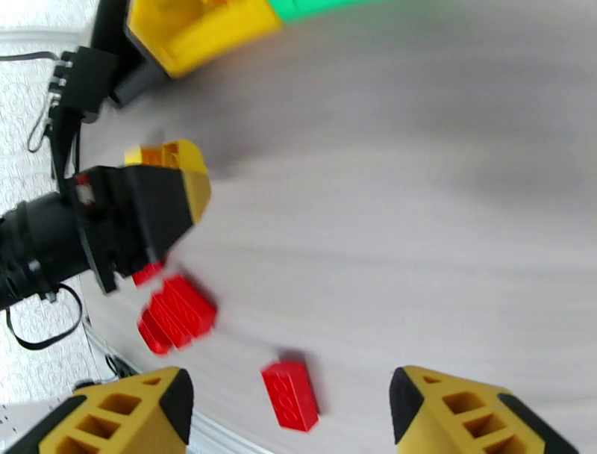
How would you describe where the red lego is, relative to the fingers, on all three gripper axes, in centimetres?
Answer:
Left: 0.9 cm; down: 14.1 cm; forward: 8.5 cm
